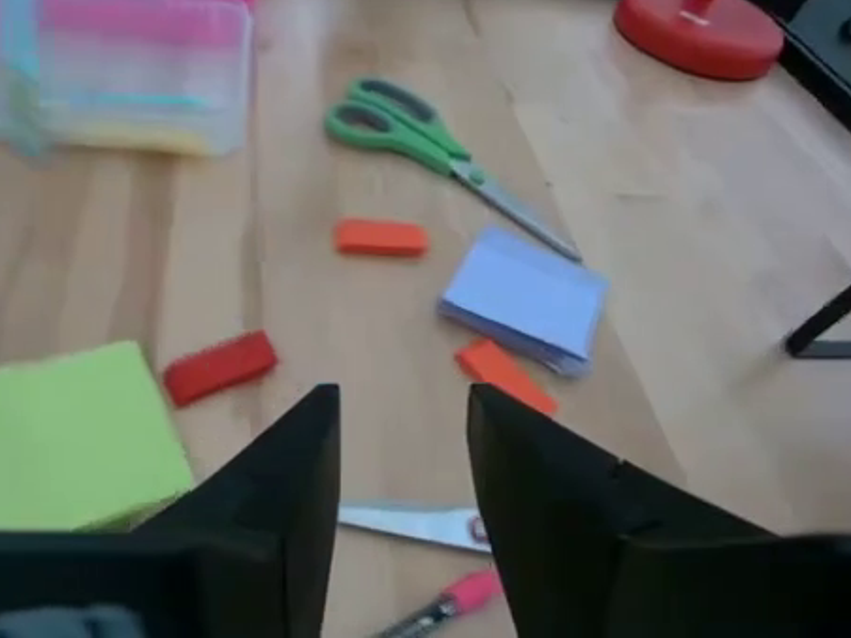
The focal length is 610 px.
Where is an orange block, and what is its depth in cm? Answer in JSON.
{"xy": [364, 236], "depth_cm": 33.3}
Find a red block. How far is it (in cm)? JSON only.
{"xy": [230, 364], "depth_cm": 27.0}
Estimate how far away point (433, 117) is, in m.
0.41
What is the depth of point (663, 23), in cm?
52.6
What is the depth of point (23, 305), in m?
0.28
